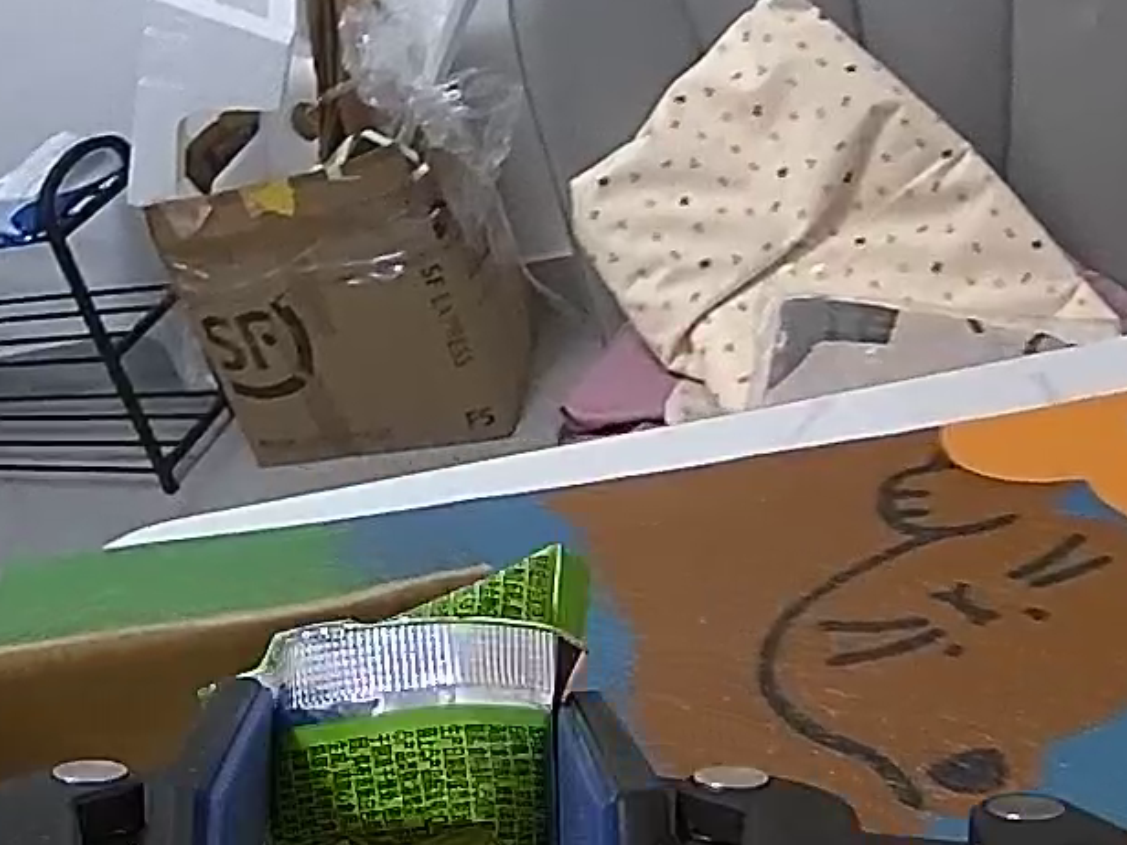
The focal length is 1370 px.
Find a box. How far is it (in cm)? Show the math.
Position in the image: (357, 315)
Opposite edges: (202, 351), (520, 273)
Size in pixels = √((520 − 202)² + (351 − 273)²) = 327 px
Real size ≈ 44.9 cm
Distance = focal length × real size / size in pixels = 1370 × 44.9 / 327 = 188.1 cm
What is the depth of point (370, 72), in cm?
169.5
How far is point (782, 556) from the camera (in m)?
0.396
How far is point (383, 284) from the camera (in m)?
1.755
